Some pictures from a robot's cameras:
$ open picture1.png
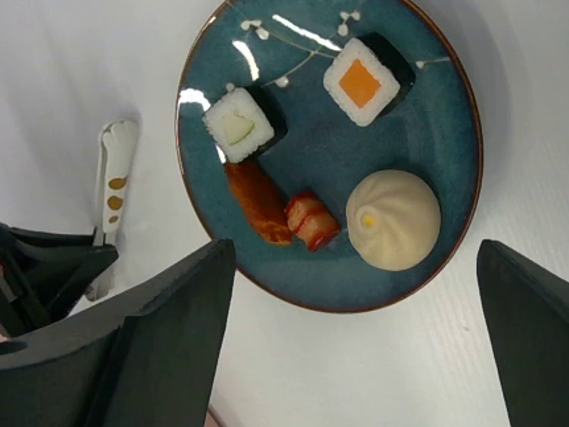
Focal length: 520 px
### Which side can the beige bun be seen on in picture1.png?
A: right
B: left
A

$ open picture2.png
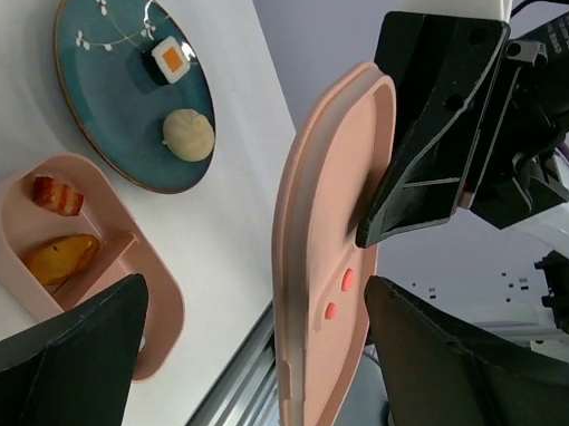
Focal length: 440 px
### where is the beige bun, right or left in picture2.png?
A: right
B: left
B

